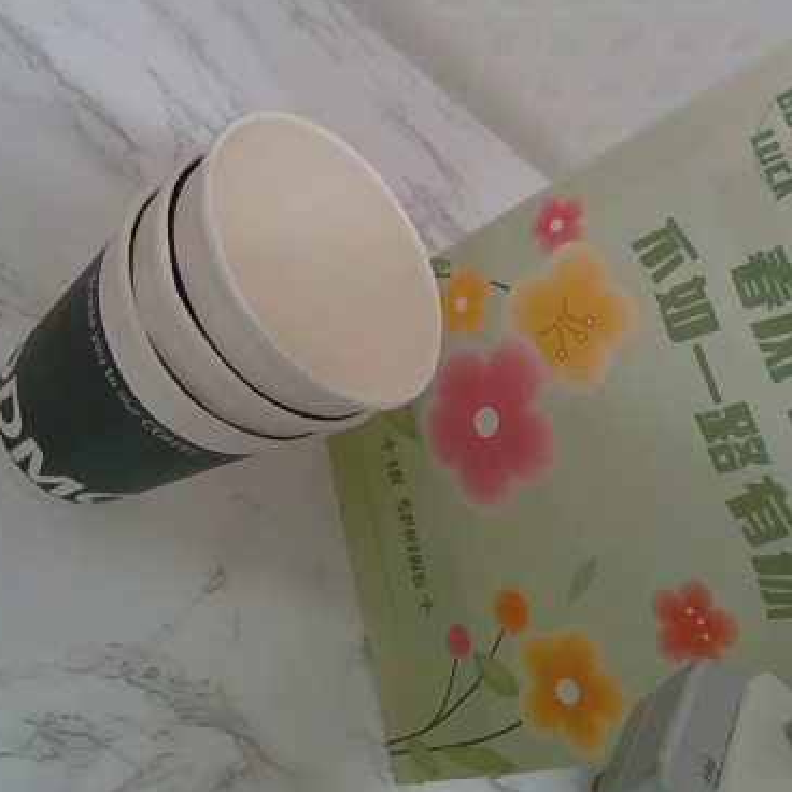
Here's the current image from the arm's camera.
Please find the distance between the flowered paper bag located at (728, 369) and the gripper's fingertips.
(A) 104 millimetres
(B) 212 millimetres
B
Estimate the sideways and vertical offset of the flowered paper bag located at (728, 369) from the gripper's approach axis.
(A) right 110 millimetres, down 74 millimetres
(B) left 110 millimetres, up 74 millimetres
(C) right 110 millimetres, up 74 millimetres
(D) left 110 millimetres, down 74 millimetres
A
